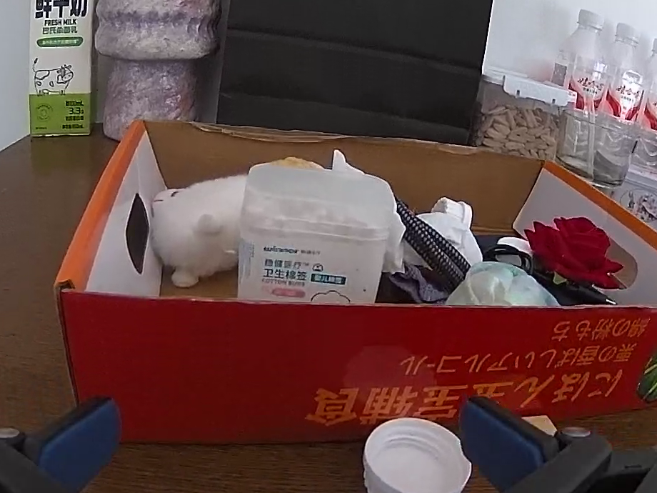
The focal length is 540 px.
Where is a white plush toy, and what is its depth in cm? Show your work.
Pixel: (193, 221)
Endpoints: (198, 183), (198, 280)
Size in the image = 280 − 183 = 97 px
True size ≈ 5.5 cm
Depth = focal length × true size ÷ size in the image = 540 × 5.5 ÷ 97 = 30.6 cm
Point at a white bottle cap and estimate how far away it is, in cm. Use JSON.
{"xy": [415, 466], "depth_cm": 18.5}
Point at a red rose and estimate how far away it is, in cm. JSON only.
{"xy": [574, 250], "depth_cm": 27.1}
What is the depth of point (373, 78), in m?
0.50
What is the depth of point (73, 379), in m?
0.17
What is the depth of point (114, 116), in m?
0.54
